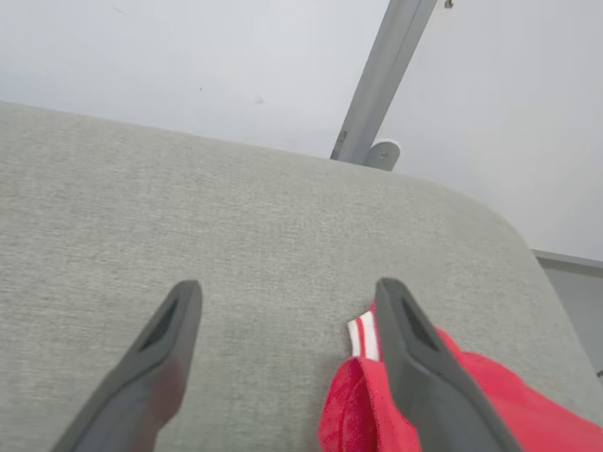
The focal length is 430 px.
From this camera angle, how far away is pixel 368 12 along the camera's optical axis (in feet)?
1.447

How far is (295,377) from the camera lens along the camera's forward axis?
222mm

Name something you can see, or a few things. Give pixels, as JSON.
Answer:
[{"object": "red shirt", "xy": [532, 435]}]

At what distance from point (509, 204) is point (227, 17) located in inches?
23.01

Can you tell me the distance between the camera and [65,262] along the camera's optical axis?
8.67 inches

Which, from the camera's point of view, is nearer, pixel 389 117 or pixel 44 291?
pixel 44 291

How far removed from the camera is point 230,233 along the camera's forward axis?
0.895 feet

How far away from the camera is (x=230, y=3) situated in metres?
0.405

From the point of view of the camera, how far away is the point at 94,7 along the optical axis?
1.266ft

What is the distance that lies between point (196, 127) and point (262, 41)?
0.416ft

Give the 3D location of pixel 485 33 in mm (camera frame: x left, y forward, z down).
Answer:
(-226, 534, -237)

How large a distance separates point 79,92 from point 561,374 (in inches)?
19.58

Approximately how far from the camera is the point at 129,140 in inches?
12.14

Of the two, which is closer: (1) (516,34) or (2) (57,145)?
(2) (57,145)

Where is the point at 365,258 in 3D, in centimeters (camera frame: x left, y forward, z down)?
(-4.4, 30.2, 2.3)

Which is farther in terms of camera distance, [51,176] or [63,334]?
[51,176]

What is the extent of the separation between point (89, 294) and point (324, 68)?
36.1cm

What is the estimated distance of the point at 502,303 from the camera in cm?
32.0
